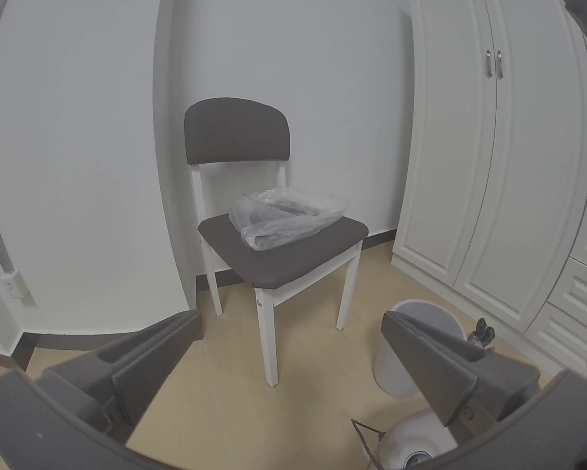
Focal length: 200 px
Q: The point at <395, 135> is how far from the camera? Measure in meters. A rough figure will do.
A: 1.05 m.
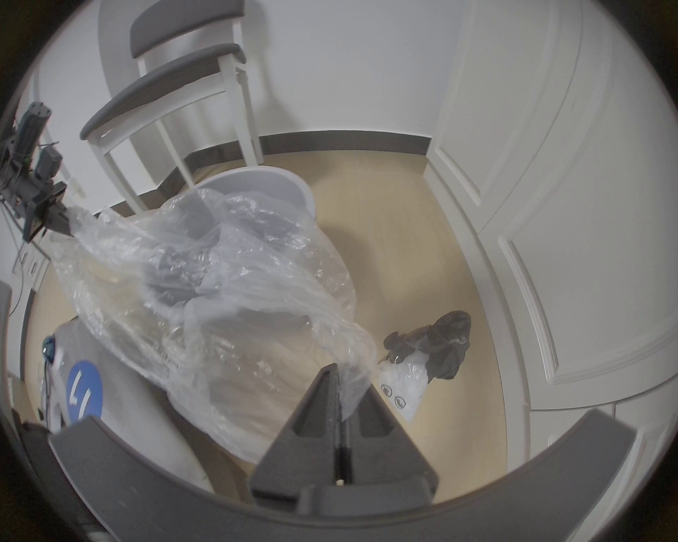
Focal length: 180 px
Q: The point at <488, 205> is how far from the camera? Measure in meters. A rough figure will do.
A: 0.33 m.
